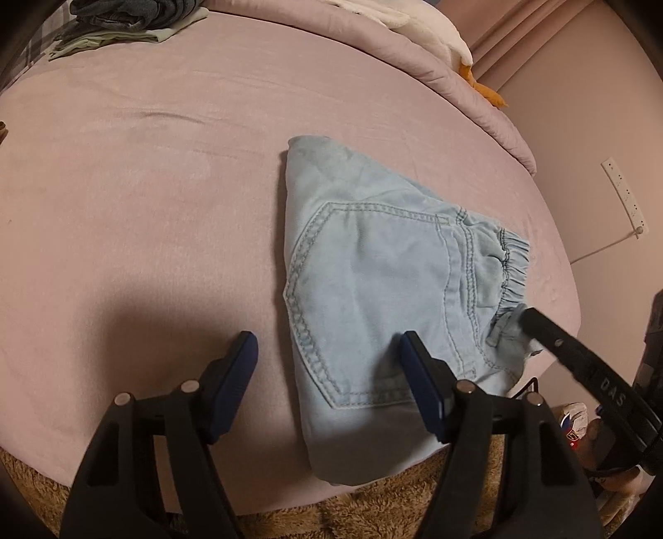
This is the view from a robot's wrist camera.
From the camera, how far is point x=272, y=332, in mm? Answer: 119 mm
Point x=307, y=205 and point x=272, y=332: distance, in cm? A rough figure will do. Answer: 7 cm
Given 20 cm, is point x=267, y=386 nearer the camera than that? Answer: yes
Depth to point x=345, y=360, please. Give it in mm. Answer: 104 mm
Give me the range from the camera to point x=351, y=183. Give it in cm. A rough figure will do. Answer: 14 cm
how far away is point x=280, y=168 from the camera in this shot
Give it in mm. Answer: 162 mm
